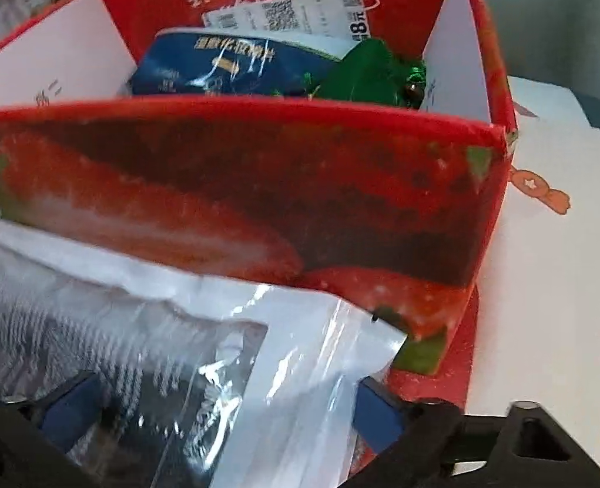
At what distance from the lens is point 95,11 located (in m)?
0.32

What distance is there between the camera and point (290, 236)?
141 millimetres

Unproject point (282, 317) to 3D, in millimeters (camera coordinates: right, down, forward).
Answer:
(-6, 25, 150)

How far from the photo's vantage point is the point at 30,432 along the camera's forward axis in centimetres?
7.0

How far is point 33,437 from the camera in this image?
0.07m

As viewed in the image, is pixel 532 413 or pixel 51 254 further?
pixel 51 254

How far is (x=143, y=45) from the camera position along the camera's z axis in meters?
0.35

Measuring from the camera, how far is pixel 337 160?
4.41 inches

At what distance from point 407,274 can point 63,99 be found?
0.30m

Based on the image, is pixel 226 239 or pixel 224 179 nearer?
pixel 224 179

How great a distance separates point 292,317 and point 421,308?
0.04 meters

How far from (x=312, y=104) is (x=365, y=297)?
0.07m

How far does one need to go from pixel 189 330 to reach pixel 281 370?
0.04 metres

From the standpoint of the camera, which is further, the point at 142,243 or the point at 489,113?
the point at 142,243

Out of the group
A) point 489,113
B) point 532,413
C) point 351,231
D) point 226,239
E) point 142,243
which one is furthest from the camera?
point 142,243

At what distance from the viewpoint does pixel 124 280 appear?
16.9cm

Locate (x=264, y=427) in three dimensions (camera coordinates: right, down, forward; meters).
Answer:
(-0.010, 0.059, 0.133)

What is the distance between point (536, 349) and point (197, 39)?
279 millimetres

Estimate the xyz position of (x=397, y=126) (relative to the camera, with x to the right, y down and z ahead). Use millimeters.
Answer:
(23, -27, 99)

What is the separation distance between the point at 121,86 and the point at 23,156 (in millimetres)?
235

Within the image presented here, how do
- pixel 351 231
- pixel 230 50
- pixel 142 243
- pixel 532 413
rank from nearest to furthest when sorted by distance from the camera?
pixel 532 413, pixel 351 231, pixel 142 243, pixel 230 50

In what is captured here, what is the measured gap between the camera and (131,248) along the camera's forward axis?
0.18 meters

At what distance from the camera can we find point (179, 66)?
0.879 feet
